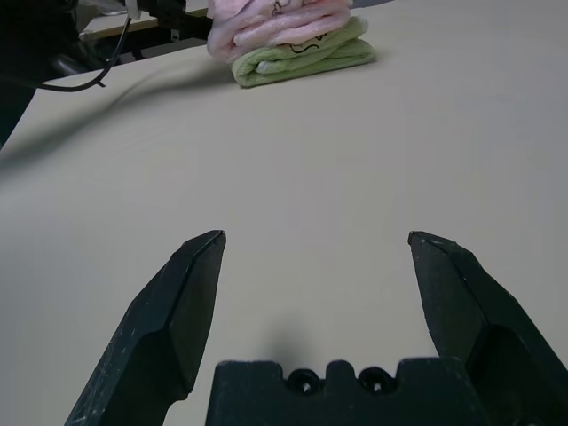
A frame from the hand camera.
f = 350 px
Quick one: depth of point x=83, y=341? 17.2 cm
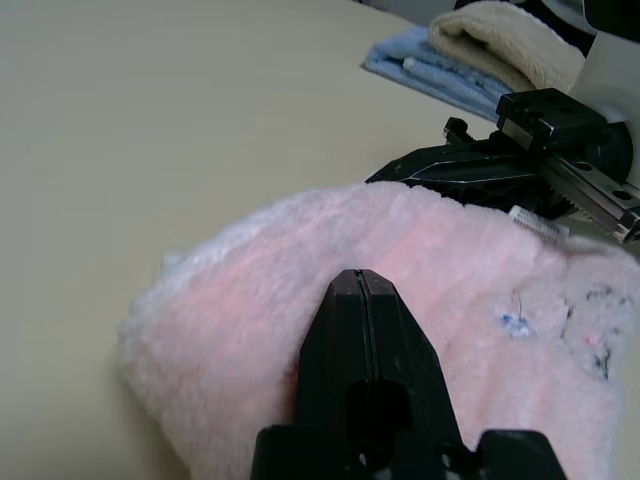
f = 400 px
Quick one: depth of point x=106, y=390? 11.8 cm
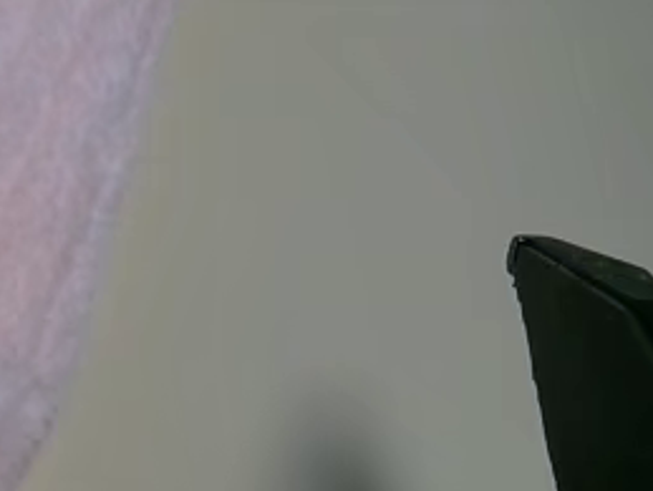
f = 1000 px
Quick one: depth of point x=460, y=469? 16.6 cm
